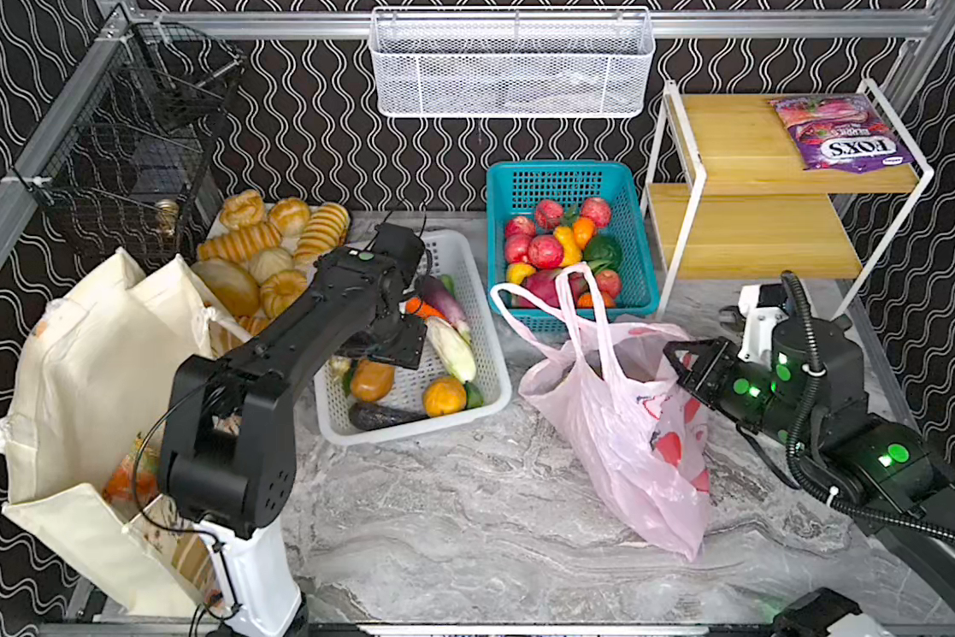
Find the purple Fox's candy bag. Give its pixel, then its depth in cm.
(846, 131), 82.2 cm
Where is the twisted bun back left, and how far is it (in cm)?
(241, 209), 118.0 cm
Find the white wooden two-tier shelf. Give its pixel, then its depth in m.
(742, 185), 0.805 m
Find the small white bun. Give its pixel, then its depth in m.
(265, 263), 1.091 m
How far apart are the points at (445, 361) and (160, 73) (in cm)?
64.1
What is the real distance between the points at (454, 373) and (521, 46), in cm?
52.4
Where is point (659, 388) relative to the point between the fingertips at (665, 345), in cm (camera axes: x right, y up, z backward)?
-1.7, -4.4, 3.6
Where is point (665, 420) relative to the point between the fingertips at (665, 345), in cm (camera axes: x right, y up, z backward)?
1.2, -9.6, -4.4
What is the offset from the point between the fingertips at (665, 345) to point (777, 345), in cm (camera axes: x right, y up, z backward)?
4.2, 1.8, 19.3
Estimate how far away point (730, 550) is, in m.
0.845
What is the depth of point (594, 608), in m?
0.802
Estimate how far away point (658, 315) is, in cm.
100.2
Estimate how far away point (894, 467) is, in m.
0.500
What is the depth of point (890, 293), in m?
1.083
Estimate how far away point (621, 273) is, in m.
1.100
